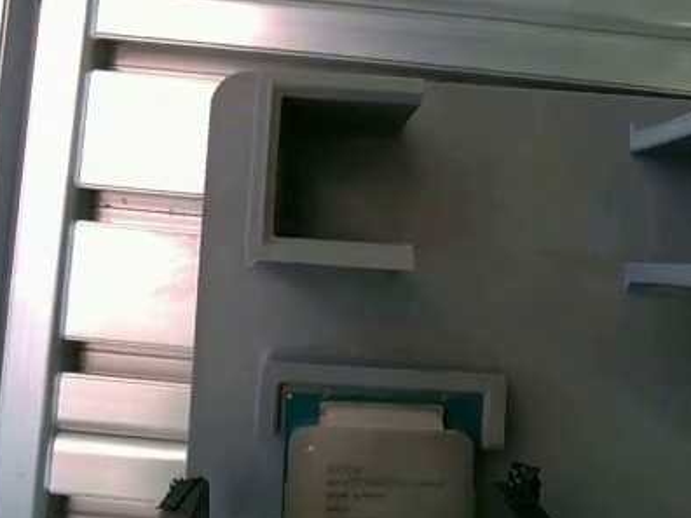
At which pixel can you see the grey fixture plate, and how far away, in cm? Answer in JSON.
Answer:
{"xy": [536, 185], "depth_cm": 17.8}

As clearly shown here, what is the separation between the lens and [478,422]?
0.544 feet

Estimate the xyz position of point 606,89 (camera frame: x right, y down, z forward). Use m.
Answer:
(0.069, -0.045, 0.186)

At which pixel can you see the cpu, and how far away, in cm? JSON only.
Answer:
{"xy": [376, 510], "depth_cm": 16.0}

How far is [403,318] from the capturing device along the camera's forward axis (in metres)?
0.176

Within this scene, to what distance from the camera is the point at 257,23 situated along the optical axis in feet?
0.590

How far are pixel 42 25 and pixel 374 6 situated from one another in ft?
0.289

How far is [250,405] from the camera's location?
0.567ft

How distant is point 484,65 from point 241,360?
9.9 cm

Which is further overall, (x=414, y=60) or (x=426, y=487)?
(x=414, y=60)

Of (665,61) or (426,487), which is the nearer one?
(426,487)

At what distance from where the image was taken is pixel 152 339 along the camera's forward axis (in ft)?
0.589

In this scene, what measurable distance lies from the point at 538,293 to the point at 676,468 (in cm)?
5.7

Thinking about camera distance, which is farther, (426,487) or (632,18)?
(632,18)

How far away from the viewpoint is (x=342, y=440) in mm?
160

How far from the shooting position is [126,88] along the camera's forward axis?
17.7cm

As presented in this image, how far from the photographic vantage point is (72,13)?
176mm

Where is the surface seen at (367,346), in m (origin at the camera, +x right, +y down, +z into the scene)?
(0.005, 0.022, 0.175)

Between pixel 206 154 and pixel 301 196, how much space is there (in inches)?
1.04
